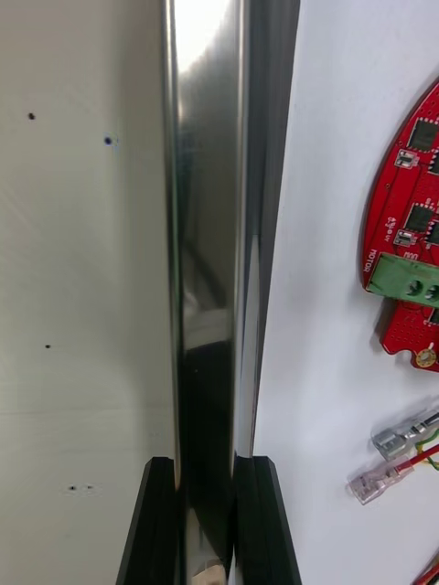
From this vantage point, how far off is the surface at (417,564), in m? 0.170
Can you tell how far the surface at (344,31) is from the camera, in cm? 9.7
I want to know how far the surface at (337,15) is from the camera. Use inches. 3.7
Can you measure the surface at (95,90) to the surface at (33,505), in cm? 14.3
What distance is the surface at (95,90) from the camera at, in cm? 8.8
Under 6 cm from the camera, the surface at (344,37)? no
